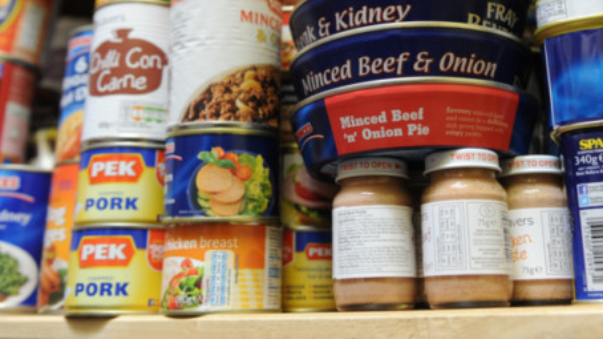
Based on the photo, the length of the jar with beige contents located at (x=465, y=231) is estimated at 83 mm.
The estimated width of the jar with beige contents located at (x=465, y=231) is 45 mm.
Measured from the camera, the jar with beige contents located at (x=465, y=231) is 481 mm away.
